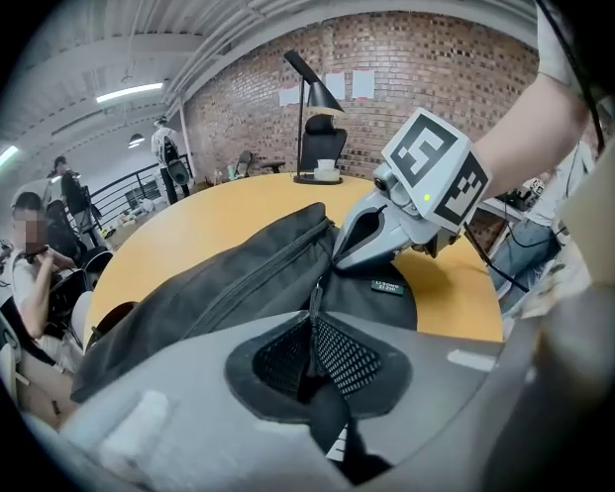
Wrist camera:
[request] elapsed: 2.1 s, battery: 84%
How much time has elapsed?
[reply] 2.1 s
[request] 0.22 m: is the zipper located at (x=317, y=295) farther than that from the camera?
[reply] No.
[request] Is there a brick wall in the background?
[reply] Yes, a brick wall runs along the back of the room.
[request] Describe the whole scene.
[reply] A black fabric bag lies on a rounded yellow-orange table, with a marked gripper reaching in from the right and another gripper in the foreground. A dark desk lamp stands at the far side of the table in front of a brick wall with papers on it. Several people are in the room, including one seated at the left.
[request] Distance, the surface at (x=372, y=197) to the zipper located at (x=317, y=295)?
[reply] About 0.125 m.
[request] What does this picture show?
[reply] A gripper with black-and-white markers is pinching part of a black bag on a yellow-orange table.
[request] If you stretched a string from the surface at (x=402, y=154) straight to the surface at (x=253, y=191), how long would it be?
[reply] About 0.522 m.
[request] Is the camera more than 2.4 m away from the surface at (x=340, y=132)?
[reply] No.
